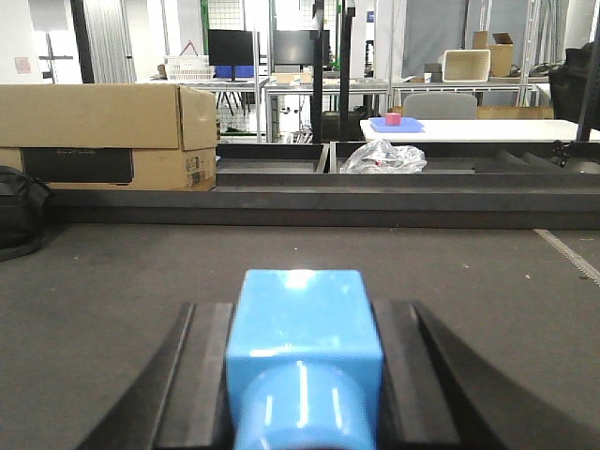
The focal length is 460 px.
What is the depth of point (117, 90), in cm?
93.1
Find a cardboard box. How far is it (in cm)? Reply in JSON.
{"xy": [84, 136], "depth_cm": 95.8}
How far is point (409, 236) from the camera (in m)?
0.916
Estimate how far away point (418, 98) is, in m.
2.462
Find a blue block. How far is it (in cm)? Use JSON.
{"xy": [305, 355], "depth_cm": 8.4}
